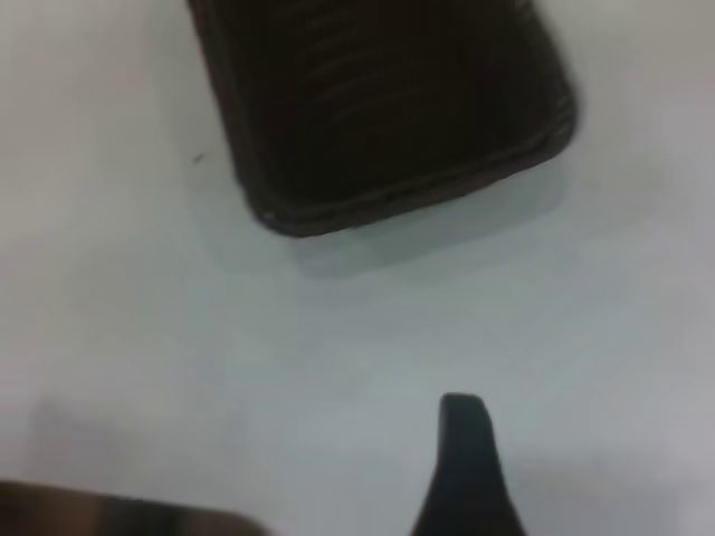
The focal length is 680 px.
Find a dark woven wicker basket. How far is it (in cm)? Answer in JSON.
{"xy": [390, 112], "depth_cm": 46.9}
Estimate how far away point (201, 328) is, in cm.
45.8
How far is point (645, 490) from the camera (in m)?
0.389
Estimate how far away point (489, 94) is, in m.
0.445
